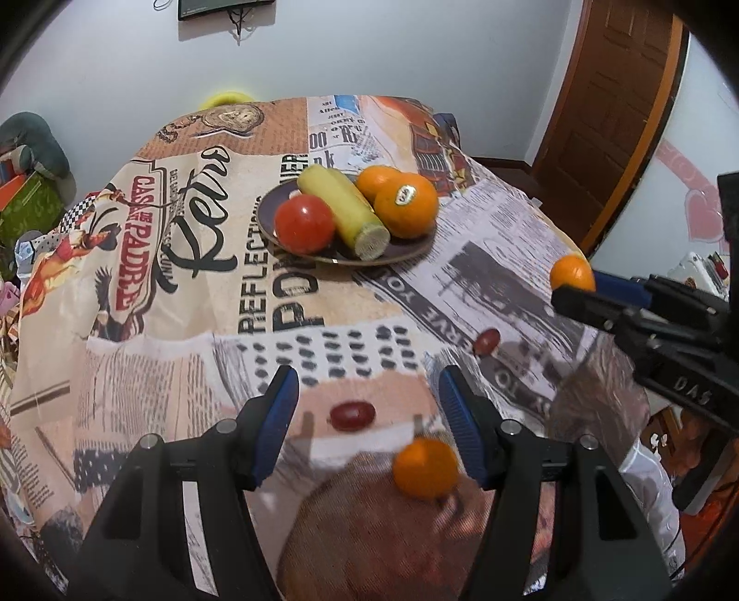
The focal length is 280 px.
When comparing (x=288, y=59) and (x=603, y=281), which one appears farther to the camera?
(x=288, y=59)

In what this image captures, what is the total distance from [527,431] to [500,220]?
1.104 ft

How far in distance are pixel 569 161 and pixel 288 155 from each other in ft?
6.62

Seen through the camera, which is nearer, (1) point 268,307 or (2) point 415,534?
(2) point 415,534

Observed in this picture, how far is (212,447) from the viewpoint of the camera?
63mm

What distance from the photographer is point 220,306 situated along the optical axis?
0.21m

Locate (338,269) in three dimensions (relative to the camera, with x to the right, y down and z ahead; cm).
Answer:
(-2.9, -2.6, 25.8)

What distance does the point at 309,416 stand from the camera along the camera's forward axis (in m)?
0.17

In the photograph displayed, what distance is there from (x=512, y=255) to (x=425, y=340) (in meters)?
0.18

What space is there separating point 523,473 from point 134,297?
30.9 cm

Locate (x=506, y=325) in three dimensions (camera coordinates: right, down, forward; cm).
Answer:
(12.6, 2.5, 24.2)

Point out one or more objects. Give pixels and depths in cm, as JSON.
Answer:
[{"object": "red grape", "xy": [352, 415], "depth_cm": 16.2}]

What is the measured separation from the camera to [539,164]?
173.7 cm

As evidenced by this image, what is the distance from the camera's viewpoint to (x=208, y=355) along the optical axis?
7.27 inches

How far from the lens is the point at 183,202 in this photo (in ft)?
0.90

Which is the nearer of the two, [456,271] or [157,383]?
[157,383]

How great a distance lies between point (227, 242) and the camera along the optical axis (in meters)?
0.26

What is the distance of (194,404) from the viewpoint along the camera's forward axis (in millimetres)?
159
